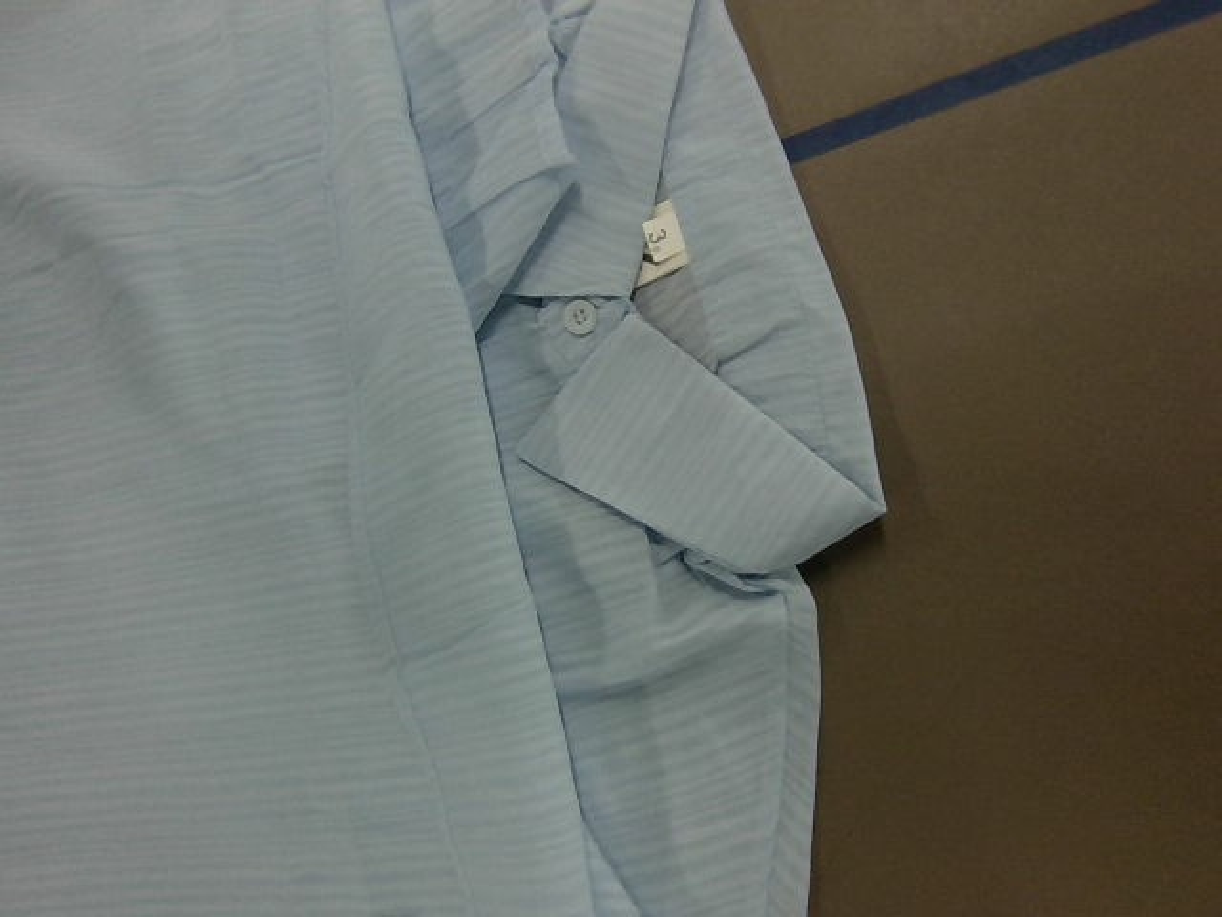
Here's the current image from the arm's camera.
**Question:** The cuff at (642, 430) length? Round it. Say it as you would aloud.
**Answer:** ten centimetres

**Question:** Could a parallel gripper set to 11 centimetres close around the cuff at (642, 430)? Reply YES or NO.
**Answer:** YES

**Question:** How far away from the viewer does the cuff at (642, 430) sit? Round it. Say it as you would aloud.
**Answer:** twenty-nine centimetres

